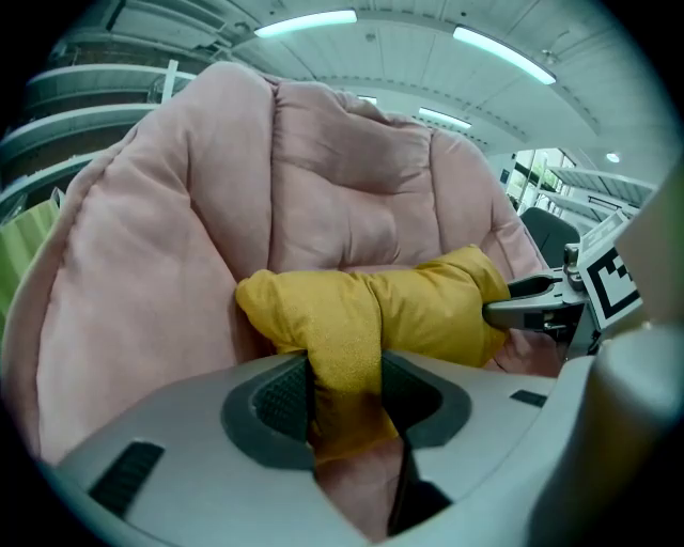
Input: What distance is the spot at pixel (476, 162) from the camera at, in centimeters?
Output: 28.0 centimeters
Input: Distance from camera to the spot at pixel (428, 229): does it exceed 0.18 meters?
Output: yes
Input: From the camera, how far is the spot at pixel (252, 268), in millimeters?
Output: 175 millimeters
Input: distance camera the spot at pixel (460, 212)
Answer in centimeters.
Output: 29.2 centimeters
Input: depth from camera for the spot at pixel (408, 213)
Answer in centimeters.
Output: 30.4 centimeters
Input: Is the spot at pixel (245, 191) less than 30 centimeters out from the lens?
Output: yes
